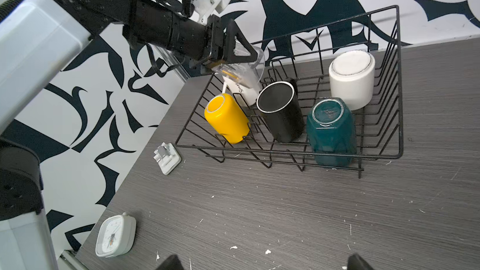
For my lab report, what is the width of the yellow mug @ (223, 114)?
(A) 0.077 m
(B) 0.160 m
A
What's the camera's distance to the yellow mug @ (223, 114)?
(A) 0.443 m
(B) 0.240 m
A
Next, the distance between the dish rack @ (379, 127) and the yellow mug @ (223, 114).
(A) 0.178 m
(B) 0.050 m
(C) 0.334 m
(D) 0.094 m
C
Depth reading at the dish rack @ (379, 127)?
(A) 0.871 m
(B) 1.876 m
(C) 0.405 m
C
